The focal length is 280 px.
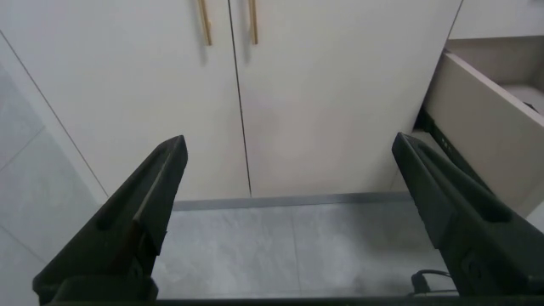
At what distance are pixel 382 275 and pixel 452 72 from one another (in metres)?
0.535

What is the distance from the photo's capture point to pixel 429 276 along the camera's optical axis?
0.741m

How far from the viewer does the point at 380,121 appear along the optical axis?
648 mm

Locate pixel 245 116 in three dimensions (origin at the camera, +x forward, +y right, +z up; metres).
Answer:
(0.613, -0.056, 0.086)

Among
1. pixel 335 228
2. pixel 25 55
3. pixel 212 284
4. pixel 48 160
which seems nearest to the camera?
pixel 25 55

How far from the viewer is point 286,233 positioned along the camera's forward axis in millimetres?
843

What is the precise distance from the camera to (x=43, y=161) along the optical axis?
57.5 centimetres

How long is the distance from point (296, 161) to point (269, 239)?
0.269 meters

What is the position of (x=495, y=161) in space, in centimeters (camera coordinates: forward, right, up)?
(46.2, 37.6, -0.8)

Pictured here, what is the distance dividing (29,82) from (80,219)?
0.336 m

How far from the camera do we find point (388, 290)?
72.5 cm

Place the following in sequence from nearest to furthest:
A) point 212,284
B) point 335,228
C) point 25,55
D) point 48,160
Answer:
1. point 25,55
2. point 48,160
3. point 212,284
4. point 335,228

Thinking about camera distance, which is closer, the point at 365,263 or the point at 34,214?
the point at 34,214

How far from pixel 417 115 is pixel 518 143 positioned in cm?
24.3

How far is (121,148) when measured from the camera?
64.3 centimetres

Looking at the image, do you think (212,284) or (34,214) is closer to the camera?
(34,214)

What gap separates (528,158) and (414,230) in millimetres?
492

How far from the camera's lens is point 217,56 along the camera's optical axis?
516 millimetres

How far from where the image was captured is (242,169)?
0.721 meters

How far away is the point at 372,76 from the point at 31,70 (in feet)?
2.120

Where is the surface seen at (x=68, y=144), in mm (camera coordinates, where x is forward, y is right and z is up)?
(621, -453, 25)

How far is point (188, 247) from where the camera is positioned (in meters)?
0.812

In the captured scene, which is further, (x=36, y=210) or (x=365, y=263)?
(x=365, y=263)
